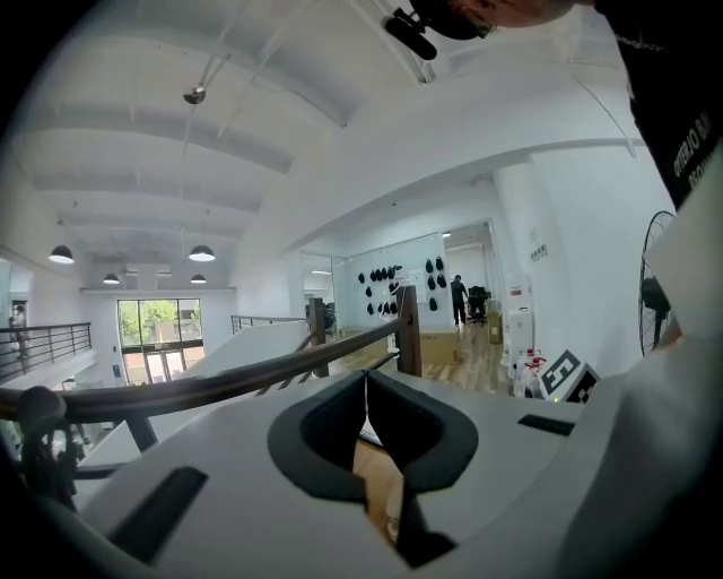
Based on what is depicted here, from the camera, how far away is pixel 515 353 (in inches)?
59.49

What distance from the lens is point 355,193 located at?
1.672 meters

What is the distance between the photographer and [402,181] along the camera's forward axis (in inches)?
52.82

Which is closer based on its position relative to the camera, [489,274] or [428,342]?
[428,342]

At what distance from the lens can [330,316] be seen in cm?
484.6

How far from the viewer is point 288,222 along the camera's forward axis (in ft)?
8.283

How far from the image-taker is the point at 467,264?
15.526ft

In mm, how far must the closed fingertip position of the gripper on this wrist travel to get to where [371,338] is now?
818

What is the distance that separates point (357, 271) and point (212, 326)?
17.447 ft

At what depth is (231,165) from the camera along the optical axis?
82.99 inches

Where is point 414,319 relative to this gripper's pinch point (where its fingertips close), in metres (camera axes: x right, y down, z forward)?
(0.431, 0.212, 1.281)

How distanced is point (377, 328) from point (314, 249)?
3.064 m

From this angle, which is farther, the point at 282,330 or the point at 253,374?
the point at 282,330

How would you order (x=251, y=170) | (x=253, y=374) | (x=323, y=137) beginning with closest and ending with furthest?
(x=253, y=374) < (x=323, y=137) < (x=251, y=170)

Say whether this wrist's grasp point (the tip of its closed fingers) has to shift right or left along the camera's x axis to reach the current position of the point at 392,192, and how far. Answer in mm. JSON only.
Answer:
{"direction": "right", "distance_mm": 271}

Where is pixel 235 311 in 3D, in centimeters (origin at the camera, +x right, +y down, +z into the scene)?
(-448.8, 83.4, 521.0)

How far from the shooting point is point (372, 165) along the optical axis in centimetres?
153.0

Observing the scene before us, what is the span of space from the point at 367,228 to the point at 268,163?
2.492 meters

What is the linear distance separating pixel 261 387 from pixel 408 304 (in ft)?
3.938

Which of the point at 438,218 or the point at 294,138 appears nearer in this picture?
the point at 294,138

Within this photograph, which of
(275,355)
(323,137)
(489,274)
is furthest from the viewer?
(489,274)

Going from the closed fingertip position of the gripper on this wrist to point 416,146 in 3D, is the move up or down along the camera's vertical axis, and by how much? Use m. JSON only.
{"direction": "up", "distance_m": 1.331}

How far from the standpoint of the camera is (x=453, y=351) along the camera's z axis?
2.393 meters

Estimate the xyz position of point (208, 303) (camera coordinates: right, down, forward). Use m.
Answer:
(-5.201, 0.528, 4.607)

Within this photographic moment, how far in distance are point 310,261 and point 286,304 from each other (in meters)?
1.856

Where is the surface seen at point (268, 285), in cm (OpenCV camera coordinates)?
(-211.3, -5.7, 355.7)

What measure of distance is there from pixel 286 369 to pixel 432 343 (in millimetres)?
2583
